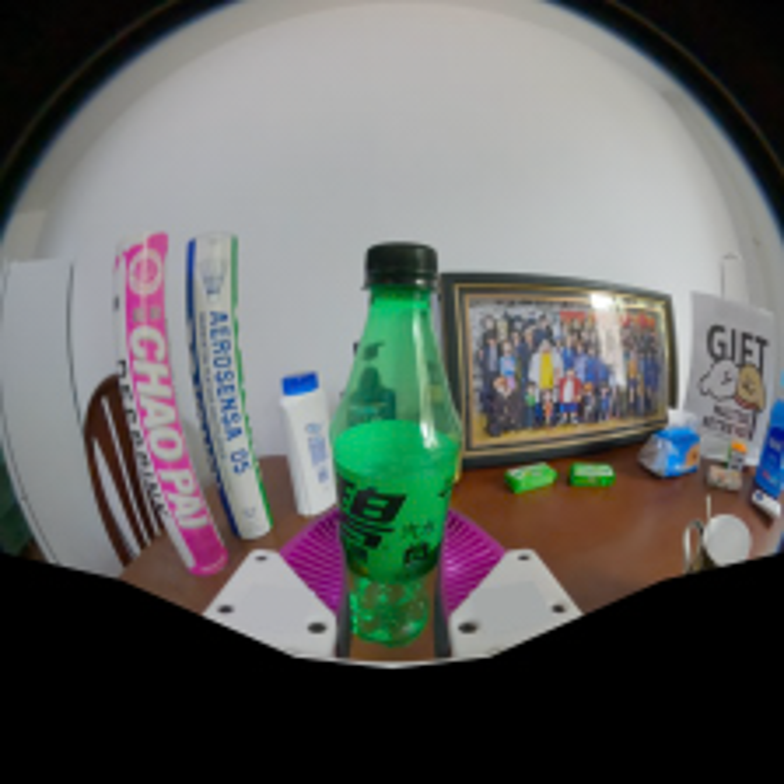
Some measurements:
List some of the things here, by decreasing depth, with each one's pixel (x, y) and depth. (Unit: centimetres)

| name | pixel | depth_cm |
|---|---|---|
| framed group photo | [537, 369] | 52.5 |
| green candy packet | [526, 477] | 44.7 |
| green candy packet | [582, 474] | 42.4 |
| white bottle | [306, 421] | 39.6 |
| pink shuttlecock tube | [166, 470] | 24.1 |

